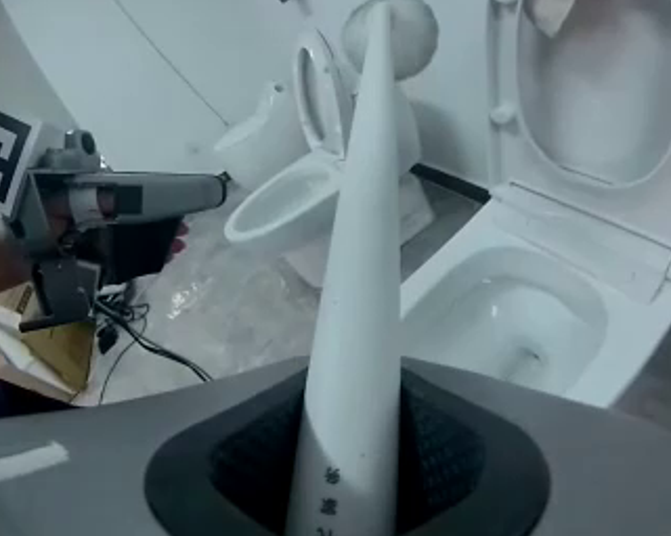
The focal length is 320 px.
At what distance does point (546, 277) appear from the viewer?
0.491m

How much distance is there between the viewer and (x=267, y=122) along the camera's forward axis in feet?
5.318

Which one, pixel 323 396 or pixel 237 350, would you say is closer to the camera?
pixel 323 396

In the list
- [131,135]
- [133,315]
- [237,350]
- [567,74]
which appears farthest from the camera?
[131,135]

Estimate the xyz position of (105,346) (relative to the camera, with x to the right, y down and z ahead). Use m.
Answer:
(-1.251, 0.477, 1.584)

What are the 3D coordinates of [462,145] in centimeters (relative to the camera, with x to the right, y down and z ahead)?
(45.1, -42.3, 101.0)

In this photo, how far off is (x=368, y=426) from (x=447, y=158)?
4.050 ft

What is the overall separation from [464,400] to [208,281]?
1682 mm

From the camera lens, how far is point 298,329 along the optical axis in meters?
1.170

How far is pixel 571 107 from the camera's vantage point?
368 mm

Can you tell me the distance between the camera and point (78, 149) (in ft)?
0.635

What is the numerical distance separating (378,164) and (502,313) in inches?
23.53

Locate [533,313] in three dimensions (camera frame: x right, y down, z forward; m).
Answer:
(0.383, 0.102, 0.567)

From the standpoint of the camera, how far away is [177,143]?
218.3 centimetres

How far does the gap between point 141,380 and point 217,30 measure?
7.473ft

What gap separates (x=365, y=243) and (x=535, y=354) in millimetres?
677

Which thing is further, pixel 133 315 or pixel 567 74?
pixel 133 315

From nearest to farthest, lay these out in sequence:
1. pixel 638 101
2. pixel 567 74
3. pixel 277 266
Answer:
pixel 638 101, pixel 567 74, pixel 277 266

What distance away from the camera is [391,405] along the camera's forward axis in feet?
0.266

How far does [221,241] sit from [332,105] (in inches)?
48.83

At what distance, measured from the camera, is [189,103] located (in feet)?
6.774

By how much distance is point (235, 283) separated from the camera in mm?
1508

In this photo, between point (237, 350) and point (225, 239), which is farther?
point (225, 239)
